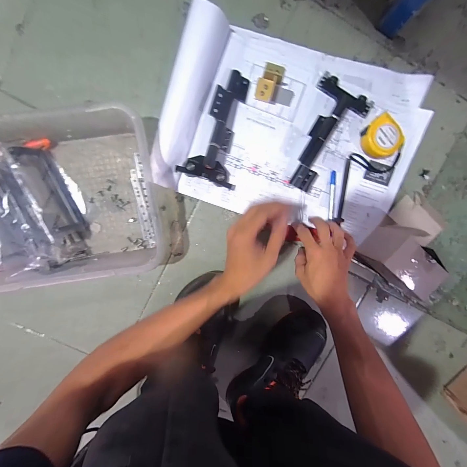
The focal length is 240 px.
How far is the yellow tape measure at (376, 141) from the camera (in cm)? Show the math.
Edge pixels: (389, 113), (362, 167)
Real size ~ 11.2 cm
Size in pixels = sqrt((389 - 362)**2 + (167 - 113)**2) = 60 px
Depth = focal length * real size / size in pixels = 240 * 11.2 / 60 = 44.8 cm
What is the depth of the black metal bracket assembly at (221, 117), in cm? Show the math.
Edge pixels: (239, 71), (203, 178)
Real size ~ 20.4 cm
Size in pixels = sqrt((239 - 203)**2 + (178 - 71)**2) = 113 px
Depth = focal length * real size / size in pixels = 240 * 20.4 / 113 = 43.3 cm
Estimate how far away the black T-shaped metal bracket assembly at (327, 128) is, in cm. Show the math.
Edge pixels: (350, 94), (289, 184)
Real size ~ 20.1 cm
Size in pixels = sqrt((350 - 289)**2 + (184 - 94)**2) = 109 px
Depth = focal length * real size / size in pixels = 240 * 20.1 / 109 = 44.3 cm
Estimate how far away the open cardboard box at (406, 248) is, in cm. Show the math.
Edge pixels: (437, 212), (384, 278)
Real size ~ 16.0 cm
Size in pixels = sqrt((437 - 384)**2 + (278 - 212)**2) = 85 px
Depth = focal length * real size / size in pixels = 240 * 16.0 / 85 = 45.2 cm
